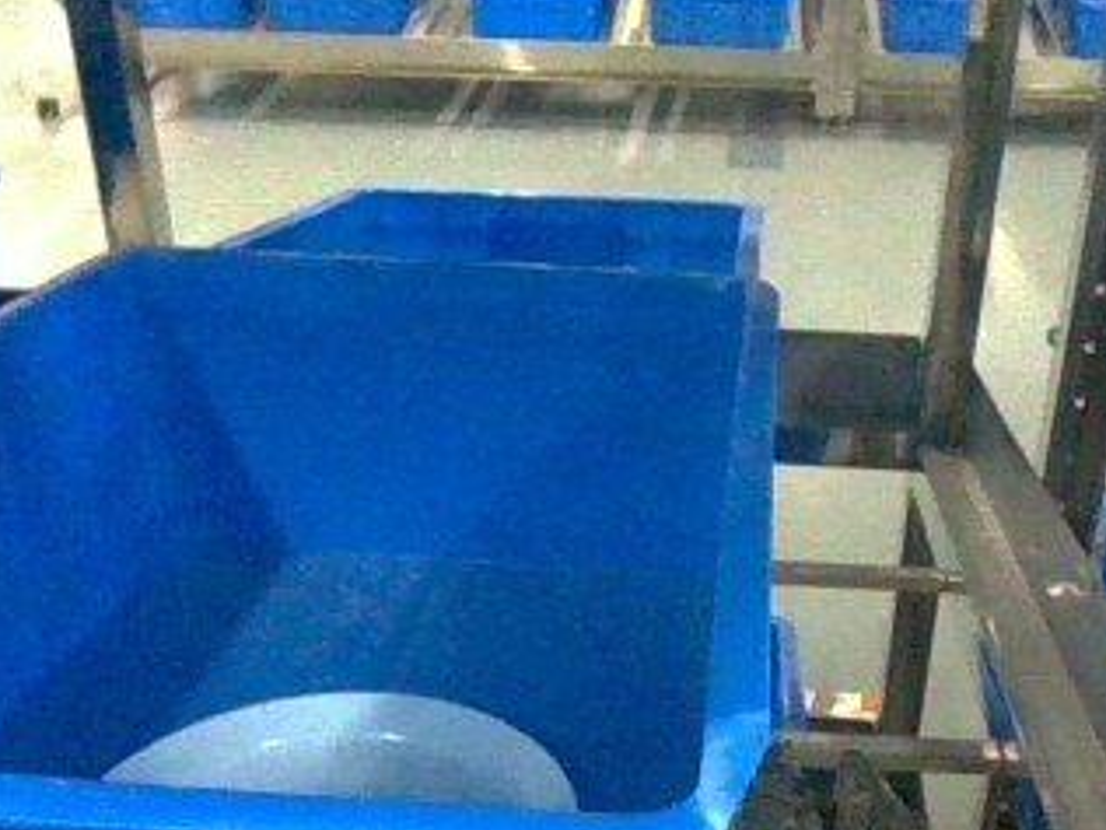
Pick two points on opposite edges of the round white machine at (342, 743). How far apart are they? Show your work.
Real size: about 15.0 cm
Endpoints: (172, 733), (549, 757)
Size in pixels = sqrt((549 - 172)^2 + (757 - 733)^2) = 378 px
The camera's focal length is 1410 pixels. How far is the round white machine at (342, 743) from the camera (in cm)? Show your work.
Distance from the camera = focal length * real size / size in pixels = 1410 * 15.0 / 378 = 56.0 cm
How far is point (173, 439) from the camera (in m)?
0.713
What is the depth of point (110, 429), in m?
0.667
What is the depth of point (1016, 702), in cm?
71.2
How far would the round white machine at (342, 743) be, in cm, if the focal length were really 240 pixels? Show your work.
Distance from the camera = focal length * real size / size in pixels = 240 * 15.0 / 378 = 9.5 cm
